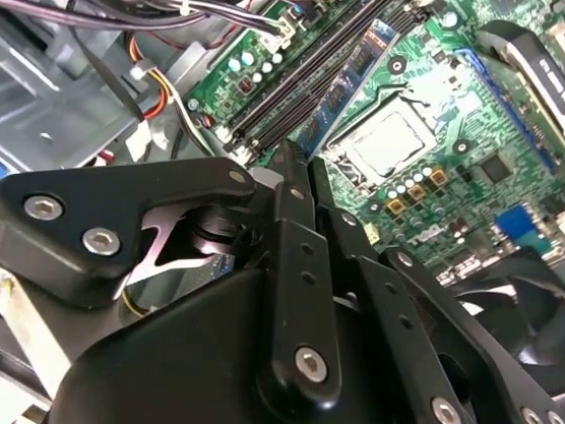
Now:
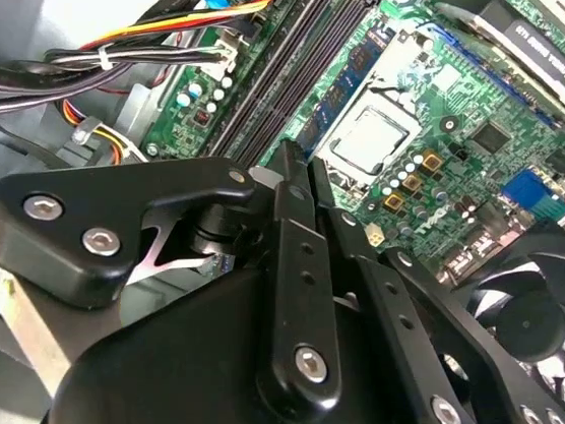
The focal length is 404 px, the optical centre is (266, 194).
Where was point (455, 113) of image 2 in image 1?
[469, 138]
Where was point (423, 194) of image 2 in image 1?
[423, 207]
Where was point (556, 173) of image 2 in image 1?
[546, 215]
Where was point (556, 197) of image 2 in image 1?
[541, 236]
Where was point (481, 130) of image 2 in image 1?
[488, 159]
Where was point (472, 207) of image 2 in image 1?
[464, 229]
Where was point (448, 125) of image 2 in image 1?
[460, 147]
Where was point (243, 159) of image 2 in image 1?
[271, 133]
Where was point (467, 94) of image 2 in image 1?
[484, 122]
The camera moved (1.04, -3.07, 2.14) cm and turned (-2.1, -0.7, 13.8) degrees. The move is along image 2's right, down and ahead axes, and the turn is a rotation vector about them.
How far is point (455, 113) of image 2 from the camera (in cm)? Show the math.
In image 1: (469, 138)
Lens distortion: small
With the camera's turn undone = (469, 138) rotated by (2.1, 0.7, -13.8) degrees = (455, 74)
Disparity in y = 74 - 113 = -39 px
Pixels from centre = 74 - 194 = -120 px
Depth = (focal length · move down - pixels from centre · move ahead) / disparity = (404 · (-3.07) - (-120) · 2.14) / (-39) = (-1240.28 - (-256.8)) / (-39) = -983.48 / (-39) = 25.2 cm
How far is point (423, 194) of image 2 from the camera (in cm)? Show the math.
In image 1: (423, 207)
Lens distortion: small
With the camera's turn undone = (423, 207) rotated by (2.1, 0.7, -13.8) degrees = (426, 154)
Disparity in y = 154 - 194 = -40 px
Pixels from centre = 154 - 194 = -40 px
Depth = (focal length · move down - pixels from centre · move ahead) / disparity = (404 · (-3.07) - (-40) · 2.14) / (-40) = (-1240.28 - (-85.6)) / (-40) = -1154.68 / (-40) = 28.9 cm
